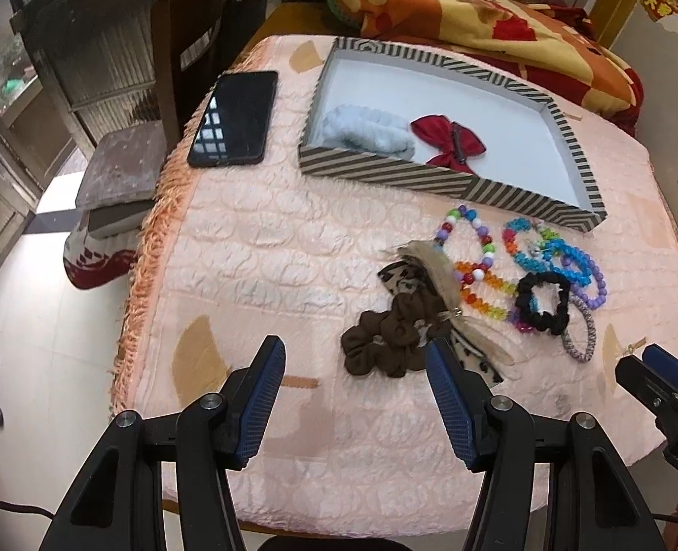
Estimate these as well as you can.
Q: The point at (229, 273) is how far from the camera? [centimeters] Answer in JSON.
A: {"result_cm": 21.4}
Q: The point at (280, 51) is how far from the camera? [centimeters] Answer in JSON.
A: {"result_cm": 31.8}
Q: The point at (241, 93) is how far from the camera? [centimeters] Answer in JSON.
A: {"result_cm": 28.2}
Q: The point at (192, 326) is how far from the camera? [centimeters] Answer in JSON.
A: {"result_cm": 19.5}
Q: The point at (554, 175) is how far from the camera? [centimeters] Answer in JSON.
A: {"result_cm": 28.5}
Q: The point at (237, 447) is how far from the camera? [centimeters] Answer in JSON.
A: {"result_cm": 6.6}
